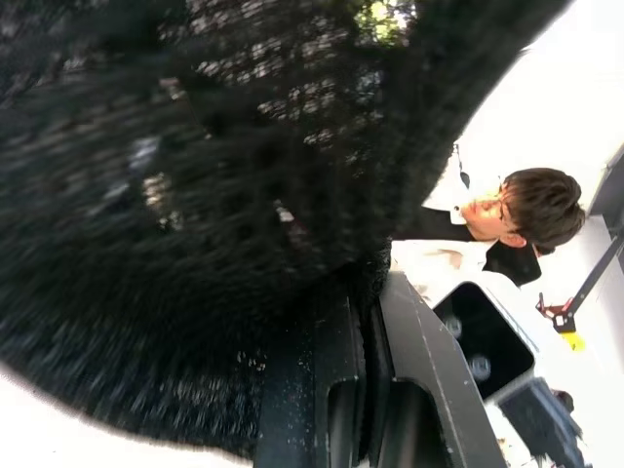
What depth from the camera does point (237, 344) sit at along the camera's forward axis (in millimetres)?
87

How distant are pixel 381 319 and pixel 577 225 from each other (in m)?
1.01

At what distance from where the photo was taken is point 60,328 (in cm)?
7.1

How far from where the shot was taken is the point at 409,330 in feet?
0.22

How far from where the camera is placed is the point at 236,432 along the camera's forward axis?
8.8 centimetres

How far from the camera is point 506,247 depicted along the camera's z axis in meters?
0.93

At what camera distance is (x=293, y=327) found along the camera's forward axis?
68 mm

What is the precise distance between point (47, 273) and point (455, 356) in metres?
0.07

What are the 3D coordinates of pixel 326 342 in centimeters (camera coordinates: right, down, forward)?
(0.2, 1.8, 6.5)

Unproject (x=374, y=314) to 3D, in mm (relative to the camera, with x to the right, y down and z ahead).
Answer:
(11, 14, 70)

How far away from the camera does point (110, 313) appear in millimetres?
73

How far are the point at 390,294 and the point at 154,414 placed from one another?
5.7cm

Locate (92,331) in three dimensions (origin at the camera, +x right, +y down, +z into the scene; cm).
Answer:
(-4.2, 1.8, 7.3)

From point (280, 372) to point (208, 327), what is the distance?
0.03 meters

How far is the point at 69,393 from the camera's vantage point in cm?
7.5

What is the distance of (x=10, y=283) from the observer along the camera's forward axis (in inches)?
2.61

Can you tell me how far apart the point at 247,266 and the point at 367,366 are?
28mm
